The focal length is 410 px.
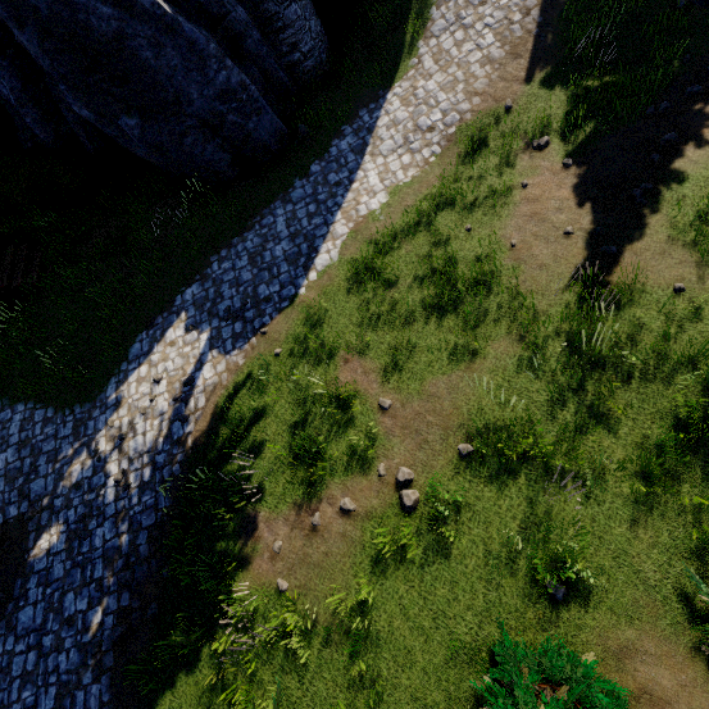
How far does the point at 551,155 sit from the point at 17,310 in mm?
15605

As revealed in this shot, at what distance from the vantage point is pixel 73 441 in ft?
32.7

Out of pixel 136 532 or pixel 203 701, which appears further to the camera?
pixel 136 532

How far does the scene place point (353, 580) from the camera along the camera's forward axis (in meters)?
6.80

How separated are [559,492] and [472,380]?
2347mm

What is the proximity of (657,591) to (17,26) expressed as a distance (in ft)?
54.1

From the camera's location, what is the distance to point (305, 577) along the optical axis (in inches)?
277

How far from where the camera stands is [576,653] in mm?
5348

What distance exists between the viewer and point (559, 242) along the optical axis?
857cm

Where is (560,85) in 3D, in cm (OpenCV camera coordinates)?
(506, -662, 1035)

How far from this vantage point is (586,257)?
27.1 ft

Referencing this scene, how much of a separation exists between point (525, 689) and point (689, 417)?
452 centimetres

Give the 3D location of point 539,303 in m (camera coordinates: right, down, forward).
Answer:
(3.57, -0.99, 8.09)

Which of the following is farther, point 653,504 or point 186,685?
point 186,685

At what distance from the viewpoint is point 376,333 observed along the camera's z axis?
8852mm

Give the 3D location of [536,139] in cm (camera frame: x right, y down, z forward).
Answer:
(431, -513, 998)

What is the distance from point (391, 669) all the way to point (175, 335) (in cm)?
869

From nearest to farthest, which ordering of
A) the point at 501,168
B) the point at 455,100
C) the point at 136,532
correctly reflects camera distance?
the point at 136,532
the point at 501,168
the point at 455,100

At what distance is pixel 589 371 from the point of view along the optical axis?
7.25m

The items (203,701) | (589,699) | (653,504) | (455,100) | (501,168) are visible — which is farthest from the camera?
(455,100)

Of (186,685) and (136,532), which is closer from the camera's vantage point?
(186,685)

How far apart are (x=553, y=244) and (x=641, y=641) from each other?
22.4 feet

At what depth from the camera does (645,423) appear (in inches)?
260
